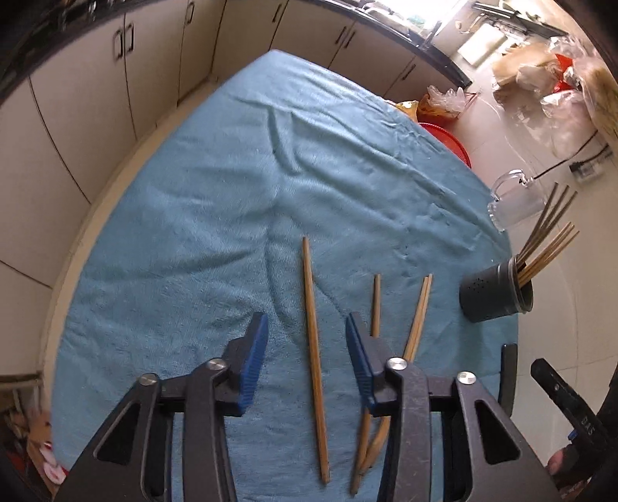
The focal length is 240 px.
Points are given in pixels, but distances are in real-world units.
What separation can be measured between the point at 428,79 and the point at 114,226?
1480 millimetres

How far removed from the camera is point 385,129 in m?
0.35

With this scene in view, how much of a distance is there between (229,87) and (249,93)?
0.03m

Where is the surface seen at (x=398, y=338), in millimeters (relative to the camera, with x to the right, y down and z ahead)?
(96, 86, 228)

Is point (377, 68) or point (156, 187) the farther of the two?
point (377, 68)

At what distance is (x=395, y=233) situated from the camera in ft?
0.89

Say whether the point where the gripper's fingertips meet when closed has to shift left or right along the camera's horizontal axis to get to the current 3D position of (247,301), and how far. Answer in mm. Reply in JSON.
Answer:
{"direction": "left", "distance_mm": 48}

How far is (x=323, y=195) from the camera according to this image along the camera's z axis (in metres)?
0.25

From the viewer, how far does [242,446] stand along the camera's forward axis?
13.9cm

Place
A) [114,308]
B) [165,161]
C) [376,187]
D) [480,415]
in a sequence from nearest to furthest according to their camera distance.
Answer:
[480,415] → [114,308] → [165,161] → [376,187]

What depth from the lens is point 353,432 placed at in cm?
17.6

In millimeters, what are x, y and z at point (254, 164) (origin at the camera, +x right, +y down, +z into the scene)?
(-54, -96, 229)

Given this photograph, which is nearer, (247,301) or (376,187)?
(247,301)

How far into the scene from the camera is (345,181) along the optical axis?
0.27 meters

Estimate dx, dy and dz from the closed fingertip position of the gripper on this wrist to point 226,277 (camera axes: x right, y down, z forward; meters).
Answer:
(-0.065, -0.018, 0.054)

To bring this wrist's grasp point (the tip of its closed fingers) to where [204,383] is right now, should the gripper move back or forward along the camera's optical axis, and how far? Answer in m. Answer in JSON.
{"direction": "back", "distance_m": 0.064}

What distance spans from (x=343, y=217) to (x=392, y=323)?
0.12 m

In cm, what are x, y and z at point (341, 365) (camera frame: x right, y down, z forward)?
(3.0, 9.7, 19.6)

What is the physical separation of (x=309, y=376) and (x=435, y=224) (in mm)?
275

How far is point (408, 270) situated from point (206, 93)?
62.20 inches

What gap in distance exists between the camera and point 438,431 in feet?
0.67

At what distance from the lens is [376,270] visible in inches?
9.60

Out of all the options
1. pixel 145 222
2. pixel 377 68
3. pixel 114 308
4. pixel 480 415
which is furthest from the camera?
pixel 377 68

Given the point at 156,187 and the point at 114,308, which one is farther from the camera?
the point at 156,187

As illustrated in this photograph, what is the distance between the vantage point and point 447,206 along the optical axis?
0.35 metres

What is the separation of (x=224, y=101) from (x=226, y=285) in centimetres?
23.5

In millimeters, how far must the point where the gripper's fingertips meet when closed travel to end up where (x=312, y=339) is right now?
68
